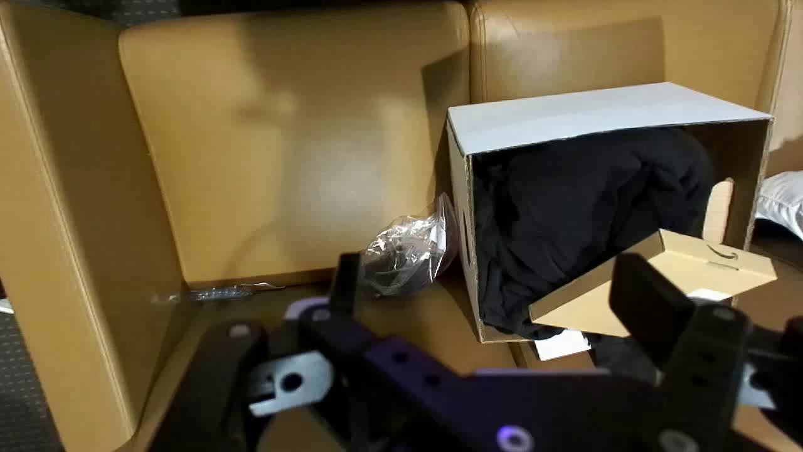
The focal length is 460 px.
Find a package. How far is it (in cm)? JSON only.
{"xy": [411, 252], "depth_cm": 85.9}
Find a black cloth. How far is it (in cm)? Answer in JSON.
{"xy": [575, 196], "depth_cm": 55.6}
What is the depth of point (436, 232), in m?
0.861
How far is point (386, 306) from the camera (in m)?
0.844
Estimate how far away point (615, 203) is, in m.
0.570
